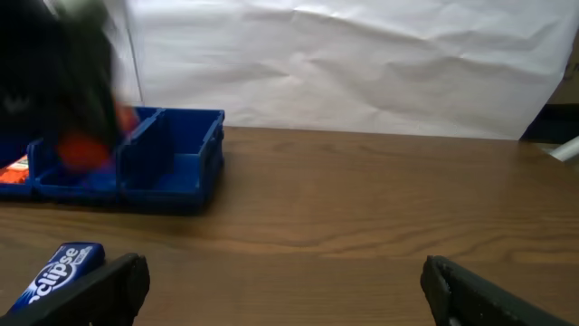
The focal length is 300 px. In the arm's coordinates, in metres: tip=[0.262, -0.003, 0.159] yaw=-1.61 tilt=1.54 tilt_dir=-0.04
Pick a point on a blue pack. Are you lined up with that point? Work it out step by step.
Blue pack: pixel (77, 258)
Where the gripper would land if lowered straight down: below the image
Offset right in the image ~ -0.190 m
Offset up in the image ~ 0.116 m
Image right, in the arm's axes = (cos(yaw), sin(yaw)) = (cos(-1.61), sin(-1.61)) = (-0.039, -0.999)
Image up, in the arm's axes = (-sin(yaw), cos(yaw)) = (0.999, -0.039)
Move = offset right * image right + offset up * image up = -0.190 * (-0.039, -0.999) + 0.116 * (0.999, -0.039) = (0.123, 0.185) m
Target = tip + move = (0.262, -0.003) + (0.123, 0.185) = (0.385, 0.182) m
Distance to move = sqrt(0.123**2 + 0.185**2) = 0.222 m
Lined up (within 0.02 m)? 0.222 >= 0.02, so no
